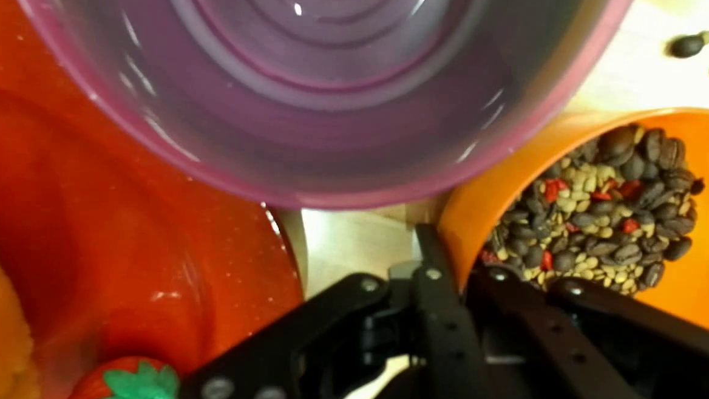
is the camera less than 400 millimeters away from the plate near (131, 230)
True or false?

true

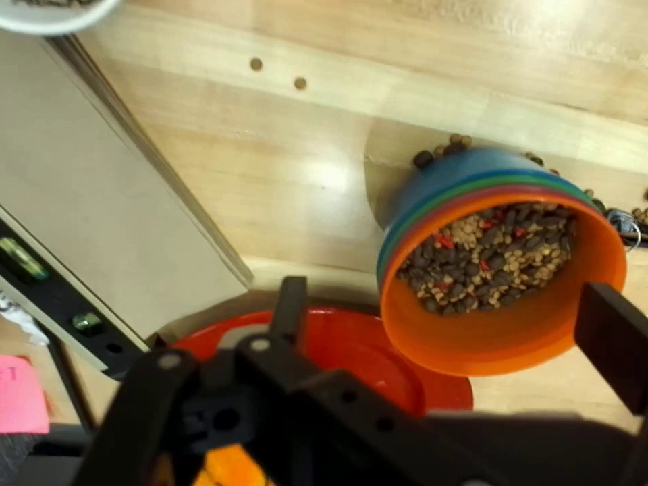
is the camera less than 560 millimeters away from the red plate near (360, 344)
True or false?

true

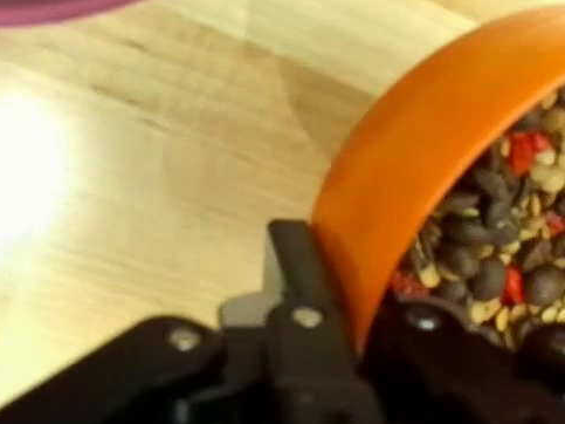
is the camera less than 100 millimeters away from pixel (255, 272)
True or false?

false

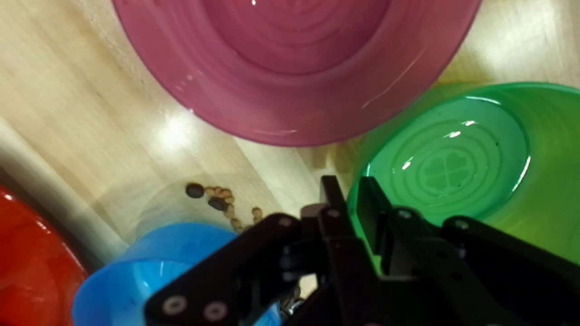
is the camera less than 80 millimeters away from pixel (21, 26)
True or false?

false

